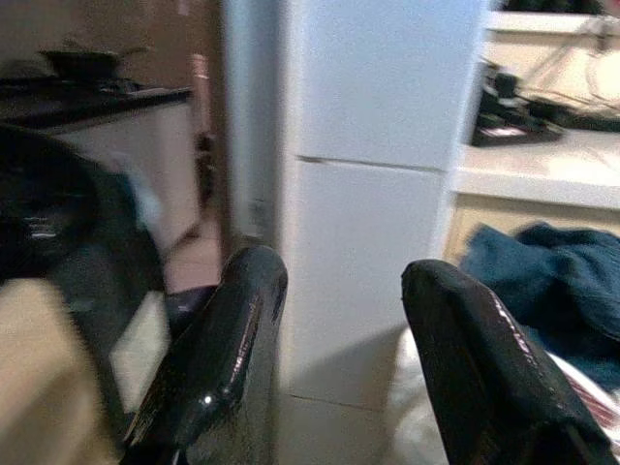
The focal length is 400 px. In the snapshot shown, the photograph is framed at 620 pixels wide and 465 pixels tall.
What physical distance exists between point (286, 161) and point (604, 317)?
279mm

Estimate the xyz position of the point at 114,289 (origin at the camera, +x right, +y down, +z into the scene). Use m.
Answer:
(-0.095, 0.027, 0.189)

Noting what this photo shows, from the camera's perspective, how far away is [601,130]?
84.9cm

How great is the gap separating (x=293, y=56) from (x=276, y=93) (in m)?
0.03

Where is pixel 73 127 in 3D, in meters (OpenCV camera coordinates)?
(-0.511, -0.223, 0.834)

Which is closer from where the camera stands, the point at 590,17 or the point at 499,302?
the point at 499,302

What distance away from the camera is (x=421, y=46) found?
0.847ft

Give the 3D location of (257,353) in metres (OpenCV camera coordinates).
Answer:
(-0.010, 0.021, 0.068)

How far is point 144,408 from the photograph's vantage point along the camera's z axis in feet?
0.19

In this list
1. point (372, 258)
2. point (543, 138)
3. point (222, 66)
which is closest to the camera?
point (222, 66)

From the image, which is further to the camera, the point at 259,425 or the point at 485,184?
the point at 485,184

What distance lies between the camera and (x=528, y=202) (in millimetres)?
533

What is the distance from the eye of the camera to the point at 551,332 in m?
0.36

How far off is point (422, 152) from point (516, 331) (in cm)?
24.1

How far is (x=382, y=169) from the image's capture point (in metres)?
0.30

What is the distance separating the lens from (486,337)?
6.5 cm

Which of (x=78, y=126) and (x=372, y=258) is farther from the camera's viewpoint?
(x=78, y=126)

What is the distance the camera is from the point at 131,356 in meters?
0.20

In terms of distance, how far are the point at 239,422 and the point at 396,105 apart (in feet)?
0.84

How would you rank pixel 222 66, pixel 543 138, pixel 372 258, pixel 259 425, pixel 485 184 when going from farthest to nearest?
pixel 543 138 → pixel 485 184 → pixel 372 258 → pixel 222 66 → pixel 259 425

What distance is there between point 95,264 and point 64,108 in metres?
0.81

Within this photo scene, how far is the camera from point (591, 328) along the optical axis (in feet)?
1.12

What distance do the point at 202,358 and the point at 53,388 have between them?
0.12m
